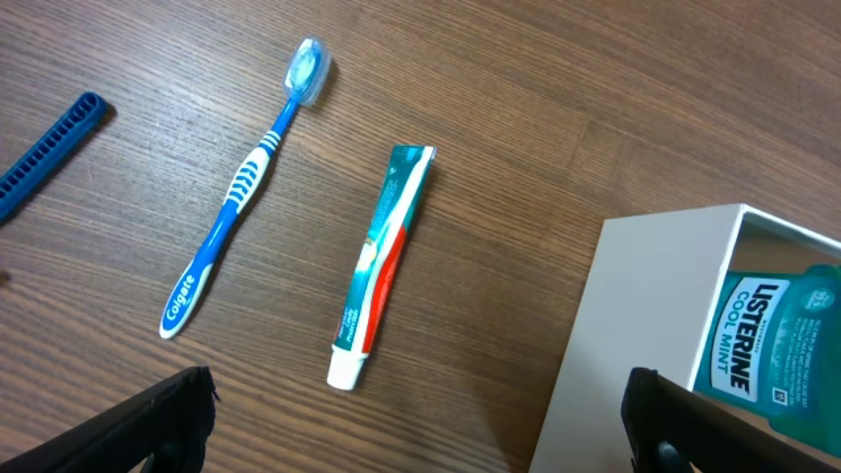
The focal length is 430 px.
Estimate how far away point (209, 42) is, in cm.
24.5
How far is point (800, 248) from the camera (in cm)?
20.7
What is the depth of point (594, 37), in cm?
28.8
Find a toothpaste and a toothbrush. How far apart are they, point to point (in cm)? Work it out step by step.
Toothpaste: at (372, 281), depth ≈ 23.5 cm
Toothbrush: at (305, 78), depth ≈ 23.3 cm
Difference in the image plane ≈ 11.8 cm
Depth difference = 23.5 - 23.3 = 0.2 cm
Straight-line distance = √(difference in the image plane² + depth difference²) = √(11.8² + 0.2²) = 11.8 cm
